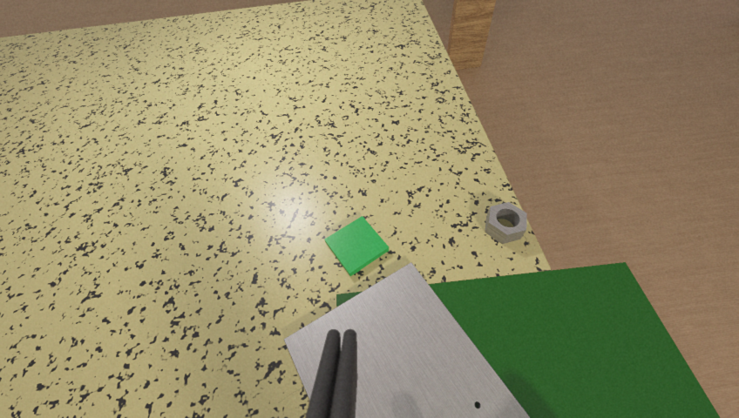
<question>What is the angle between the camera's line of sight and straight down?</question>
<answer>Roughly 36 degrees.</answer>
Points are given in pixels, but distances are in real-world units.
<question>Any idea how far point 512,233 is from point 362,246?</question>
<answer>Roughly 6.3 in.</answer>
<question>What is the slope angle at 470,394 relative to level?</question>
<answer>Roughly 0 degrees.</answer>
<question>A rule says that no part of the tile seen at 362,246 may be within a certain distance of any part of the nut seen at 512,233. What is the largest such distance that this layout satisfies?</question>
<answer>Roughly 4.4 in.</answer>
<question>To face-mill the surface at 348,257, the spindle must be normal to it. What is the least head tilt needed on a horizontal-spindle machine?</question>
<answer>Roughly 90 degrees.</answer>
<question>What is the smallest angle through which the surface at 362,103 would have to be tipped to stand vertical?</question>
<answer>Roughly 90 degrees.</answer>
